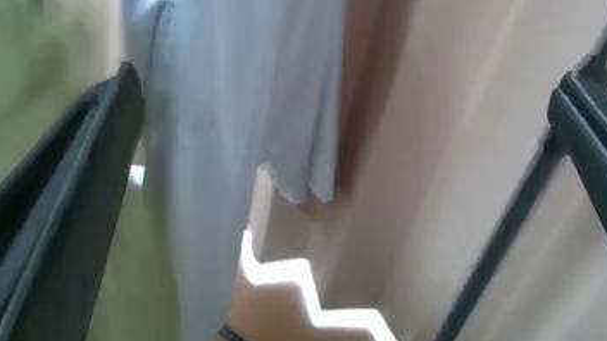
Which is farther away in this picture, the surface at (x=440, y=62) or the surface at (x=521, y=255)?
Probably the surface at (x=521, y=255).

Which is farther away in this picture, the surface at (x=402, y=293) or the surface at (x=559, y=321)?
Probably the surface at (x=402, y=293).

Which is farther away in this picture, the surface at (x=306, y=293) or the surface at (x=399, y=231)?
Probably the surface at (x=306, y=293).

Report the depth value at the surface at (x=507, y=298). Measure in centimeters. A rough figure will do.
Roughly 89 centimetres from the viewpoint.

